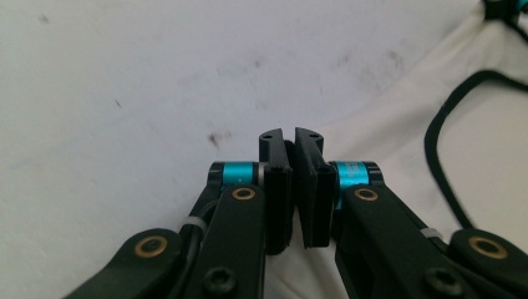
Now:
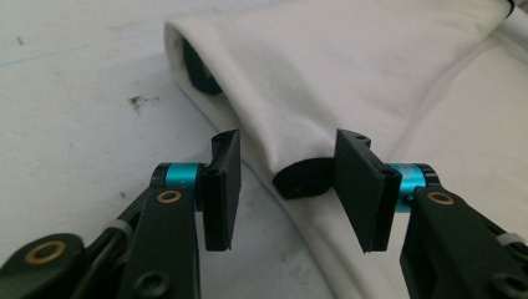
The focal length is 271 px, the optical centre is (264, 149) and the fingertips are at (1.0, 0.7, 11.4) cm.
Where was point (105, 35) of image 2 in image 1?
[176, 88]
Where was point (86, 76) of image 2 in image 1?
[170, 123]
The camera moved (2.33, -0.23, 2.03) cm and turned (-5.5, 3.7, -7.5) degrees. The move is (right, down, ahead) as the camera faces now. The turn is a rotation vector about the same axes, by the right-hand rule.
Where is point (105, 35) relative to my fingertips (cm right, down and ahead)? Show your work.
In image 1: (176, 88)
Lens distortion: small
Without the rotation = (176, 88) rotated by (5.5, -3.7, 7.5) degrees = (164, 45)
Disparity in x = 164 − 105 = 59 px
Pixels from centre = 164 − 264 = -100 px
Depth = (focal length × move right − pixels from centre × move ahead) / disparity = (271 × 2.33 − (-100) × 2.03) / 59 = (631.43 − (-203)) / 59 = 834.43 / 59 = 14.1 cm
Right of the camera = (x − centre x) × depth / focal length = (105 − 264) × 14.1 / 271 = -8.3 cm
Down from the camera = (y − centre y) × depth / focal length = (35 − 149) × 14.1 / 271 = -5.9 cm
From the fingertips = (right, down, depth) − fingertips = (-8.3, -5.9, 14.1) − (1.0, 0.7, 11.4) = (-9.3, -6.6, 2.7) cm
Is that point where the fingertips would close? no
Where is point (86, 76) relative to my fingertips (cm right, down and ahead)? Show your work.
In image 1: (170, 123)
Lens distortion: small
Without the rotation = (170, 123) rotated by (5.5, -3.7, 7.5) degrees = (154, 82)
Disparity in x = 154 − 86 = 68 px
Pixels from centre = 154 − 264 = -110 px
Depth = (focal length × move right − pixels from centre × move ahead) / disparity = (271 × 2.33 − (-110) × 2.03) / 68 = (631.43 − (-223.3)) / 68 = 854.73 / 68 = 12.6 cm
Right of the camera = (x − centre x) × depth / focal length = (86 − 264) × 12.6 / 271 = -8.3 cm
Down from the camera = (y − centre y) × depth / focal length = (76 − 149) × 12.6 / 271 = -3.4 cm
From the fingertips = (right, down, depth) − fingertips = (-8.3, -3.4, 12.6) − (1.0, 0.7, 11.4) = (-9.3, -4.1, 1.2) cm
Is that point where the fingertips would close? no
